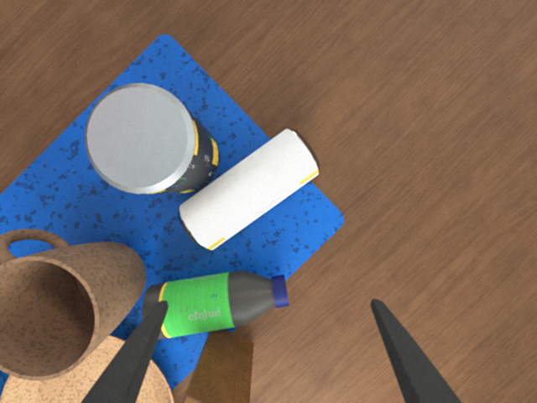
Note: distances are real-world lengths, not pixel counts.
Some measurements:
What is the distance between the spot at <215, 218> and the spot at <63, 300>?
17.9 centimetres

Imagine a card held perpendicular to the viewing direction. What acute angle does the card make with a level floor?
2 degrees

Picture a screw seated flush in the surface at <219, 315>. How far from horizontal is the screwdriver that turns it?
82 degrees

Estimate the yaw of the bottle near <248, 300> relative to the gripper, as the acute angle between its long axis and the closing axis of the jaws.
9 degrees

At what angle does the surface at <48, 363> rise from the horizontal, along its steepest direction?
89 degrees

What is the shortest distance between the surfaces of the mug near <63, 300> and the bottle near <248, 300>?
1.0 centimetres

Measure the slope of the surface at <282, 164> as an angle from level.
0 degrees

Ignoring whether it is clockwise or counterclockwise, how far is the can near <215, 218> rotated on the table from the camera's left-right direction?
36 degrees

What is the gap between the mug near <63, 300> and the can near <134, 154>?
6.8 centimetres

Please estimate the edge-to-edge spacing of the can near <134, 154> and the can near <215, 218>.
0.4 centimetres

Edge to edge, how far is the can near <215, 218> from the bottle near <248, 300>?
2.5 centimetres

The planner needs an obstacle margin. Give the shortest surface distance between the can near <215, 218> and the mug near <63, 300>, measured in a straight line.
6.5 centimetres

